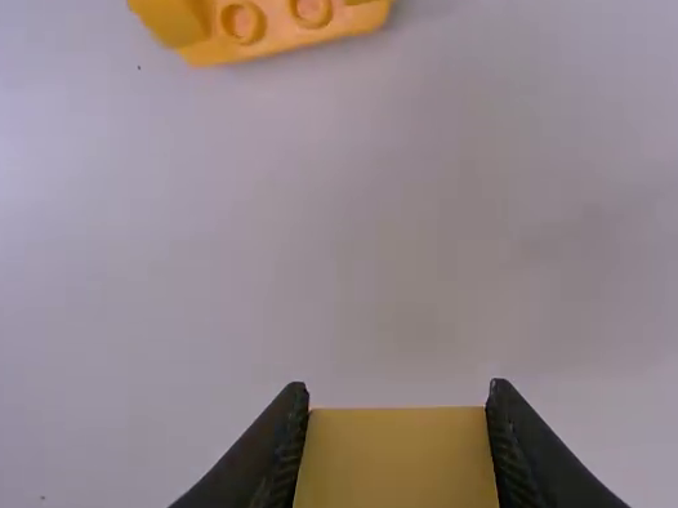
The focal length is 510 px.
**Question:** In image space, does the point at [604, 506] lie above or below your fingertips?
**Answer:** below

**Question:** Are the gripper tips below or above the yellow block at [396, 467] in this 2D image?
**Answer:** above

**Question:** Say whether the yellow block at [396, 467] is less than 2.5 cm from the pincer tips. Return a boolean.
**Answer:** true

